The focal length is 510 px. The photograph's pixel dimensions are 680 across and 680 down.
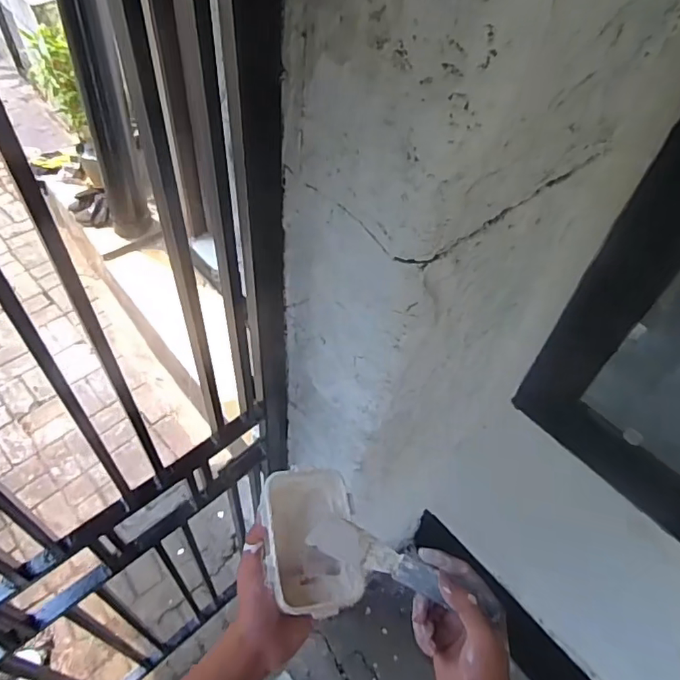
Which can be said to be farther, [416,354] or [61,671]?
[61,671]

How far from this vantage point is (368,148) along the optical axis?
51.7 cm

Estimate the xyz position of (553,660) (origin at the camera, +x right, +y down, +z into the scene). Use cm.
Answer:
(64.1, 95.4, 165.7)

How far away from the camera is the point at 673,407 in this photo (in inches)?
74.98

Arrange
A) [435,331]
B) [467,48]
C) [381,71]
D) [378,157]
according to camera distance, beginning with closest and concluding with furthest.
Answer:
1. [467,48]
2. [381,71]
3. [378,157]
4. [435,331]

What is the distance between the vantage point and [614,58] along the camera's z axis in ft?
1.81

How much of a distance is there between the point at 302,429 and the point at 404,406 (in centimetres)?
36.6

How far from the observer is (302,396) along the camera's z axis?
3.491 feet

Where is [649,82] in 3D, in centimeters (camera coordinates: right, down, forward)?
(39.6, -33.2, 64.2)

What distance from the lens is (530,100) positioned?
46.4 cm

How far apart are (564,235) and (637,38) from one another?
34.9cm

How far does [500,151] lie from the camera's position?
19.59 inches

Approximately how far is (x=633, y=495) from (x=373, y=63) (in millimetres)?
1008

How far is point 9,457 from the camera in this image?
6.779 ft

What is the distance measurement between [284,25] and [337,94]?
0.331ft

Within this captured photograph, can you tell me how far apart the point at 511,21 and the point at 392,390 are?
518 mm

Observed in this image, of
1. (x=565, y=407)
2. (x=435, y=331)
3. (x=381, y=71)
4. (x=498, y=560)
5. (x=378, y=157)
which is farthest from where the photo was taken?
(x=498, y=560)

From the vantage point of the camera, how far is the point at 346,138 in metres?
0.53

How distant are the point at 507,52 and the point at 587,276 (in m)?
0.60

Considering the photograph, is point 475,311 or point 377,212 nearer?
point 377,212

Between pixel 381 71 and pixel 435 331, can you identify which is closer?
pixel 381 71

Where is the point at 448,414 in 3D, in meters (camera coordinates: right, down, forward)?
(0.227, 0.151, 1.107)

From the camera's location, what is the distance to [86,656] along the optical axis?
5.744ft
